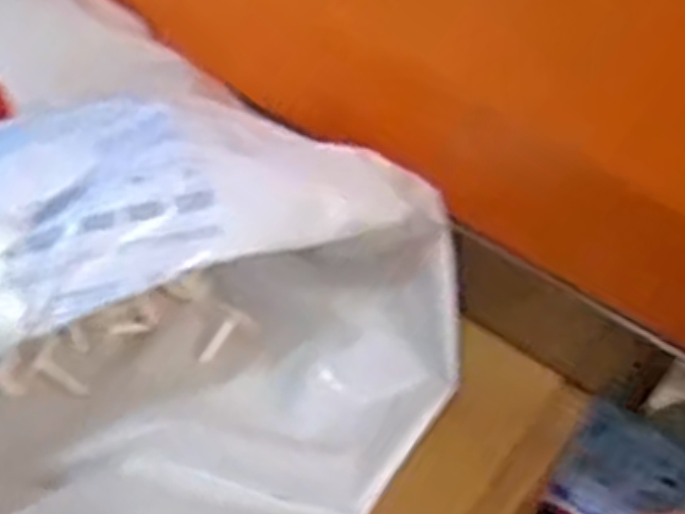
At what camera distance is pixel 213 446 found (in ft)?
2.330

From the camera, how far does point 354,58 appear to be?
699 millimetres

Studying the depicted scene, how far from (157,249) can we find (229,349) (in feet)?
0.719

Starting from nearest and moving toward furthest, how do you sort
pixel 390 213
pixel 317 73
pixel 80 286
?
pixel 80 286 < pixel 390 213 < pixel 317 73

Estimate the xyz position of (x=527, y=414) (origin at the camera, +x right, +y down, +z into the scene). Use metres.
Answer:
(0.120, 0.103, 0.792)

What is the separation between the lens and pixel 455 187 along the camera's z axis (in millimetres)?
734

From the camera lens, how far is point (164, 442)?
70.3cm

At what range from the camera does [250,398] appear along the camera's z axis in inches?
29.73

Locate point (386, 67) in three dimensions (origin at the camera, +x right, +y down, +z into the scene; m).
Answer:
(0.024, -0.106, 0.685)

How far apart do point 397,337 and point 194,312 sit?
135 mm

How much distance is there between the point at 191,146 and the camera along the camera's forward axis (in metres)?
0.583

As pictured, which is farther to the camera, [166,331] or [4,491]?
[166,331]

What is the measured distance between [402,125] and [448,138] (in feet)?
0.109

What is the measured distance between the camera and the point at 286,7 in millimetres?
705

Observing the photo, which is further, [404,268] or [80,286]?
[404,268]

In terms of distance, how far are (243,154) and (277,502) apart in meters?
0.220

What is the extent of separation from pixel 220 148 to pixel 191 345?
0.696ft

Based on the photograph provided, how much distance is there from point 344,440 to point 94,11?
0.309 meters

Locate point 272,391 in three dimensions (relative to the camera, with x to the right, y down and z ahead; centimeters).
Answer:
(-4.5, 8.5, 75.5)

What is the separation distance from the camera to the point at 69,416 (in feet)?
2.422

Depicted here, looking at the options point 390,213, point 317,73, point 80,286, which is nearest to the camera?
point 80,286

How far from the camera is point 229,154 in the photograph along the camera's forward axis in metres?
0.595
